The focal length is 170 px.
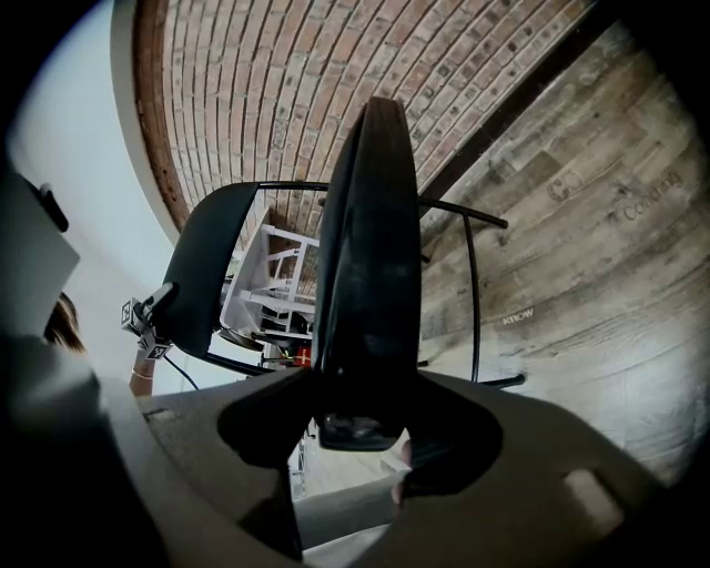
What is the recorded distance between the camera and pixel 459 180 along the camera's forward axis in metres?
0.578

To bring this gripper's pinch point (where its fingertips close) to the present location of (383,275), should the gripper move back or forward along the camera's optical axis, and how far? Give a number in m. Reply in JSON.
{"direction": "back", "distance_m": 0.023}

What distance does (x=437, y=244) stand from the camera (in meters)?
0.657

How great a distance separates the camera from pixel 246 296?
56.1cm

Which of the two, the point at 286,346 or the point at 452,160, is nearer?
the point at 452,160

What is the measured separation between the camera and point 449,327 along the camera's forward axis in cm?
52.3

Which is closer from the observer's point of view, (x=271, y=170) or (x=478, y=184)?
(x=478, y=184)

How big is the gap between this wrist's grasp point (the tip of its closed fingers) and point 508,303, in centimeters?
47.8

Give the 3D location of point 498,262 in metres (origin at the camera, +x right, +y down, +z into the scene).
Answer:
(0.408, -0.061, 0.404)

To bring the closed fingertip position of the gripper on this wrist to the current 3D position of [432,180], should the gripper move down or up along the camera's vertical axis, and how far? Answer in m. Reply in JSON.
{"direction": "up", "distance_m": 0.489}

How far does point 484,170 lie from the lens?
0.467 meters

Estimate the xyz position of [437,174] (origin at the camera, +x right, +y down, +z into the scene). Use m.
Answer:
(0.327, -0.448, 0.585)

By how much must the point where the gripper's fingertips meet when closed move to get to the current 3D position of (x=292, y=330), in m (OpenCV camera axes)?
(-0.594, 0.374, 1.344)

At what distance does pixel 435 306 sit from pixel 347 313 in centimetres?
60.9

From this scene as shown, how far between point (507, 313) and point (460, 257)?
0.252 meters

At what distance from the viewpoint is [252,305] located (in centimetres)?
80.8

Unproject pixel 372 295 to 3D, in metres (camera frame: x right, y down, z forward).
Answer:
(0.007, 0.006, 0.082)

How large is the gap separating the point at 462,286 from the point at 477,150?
535 millimetres

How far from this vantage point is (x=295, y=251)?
0.748 m

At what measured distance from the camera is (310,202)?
74.8cm

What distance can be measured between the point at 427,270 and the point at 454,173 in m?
0.426

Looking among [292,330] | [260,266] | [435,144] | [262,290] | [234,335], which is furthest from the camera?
[292,330]

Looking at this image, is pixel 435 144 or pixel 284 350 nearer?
pixel 435 144

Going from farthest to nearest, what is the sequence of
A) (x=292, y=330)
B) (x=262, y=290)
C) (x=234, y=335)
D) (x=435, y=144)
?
1. (x=292, y=330)
2. (x=262, y=290)
3. (x=234, y=335)
4. (x=435, y=144)

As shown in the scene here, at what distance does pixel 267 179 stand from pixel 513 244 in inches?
36.91

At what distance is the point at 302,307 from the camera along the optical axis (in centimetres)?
64.6

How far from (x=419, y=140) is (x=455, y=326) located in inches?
26.53
